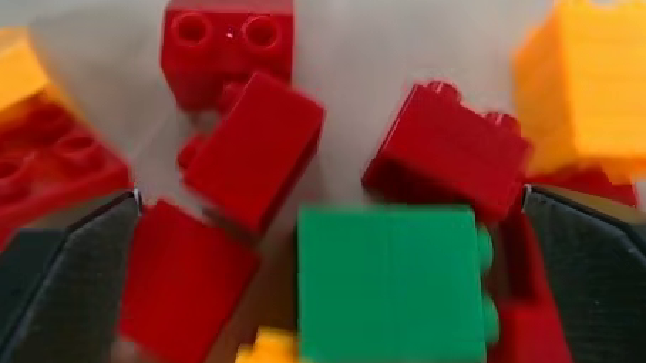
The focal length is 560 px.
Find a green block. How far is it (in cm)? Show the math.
Location: (393, 286)
Edge pixels: (296, 287), (481, 285)
Size in the image = √((481 - 296)² + (287 - 285)²) = 185 px
Real size ≈ 3.6 cm
Distance from the camera = focal length · real size / size in the image = 560 · 3.6 / 185 = 10.9 cm
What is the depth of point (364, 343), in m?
0.105
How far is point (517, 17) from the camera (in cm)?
16.1
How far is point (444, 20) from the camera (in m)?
0.159
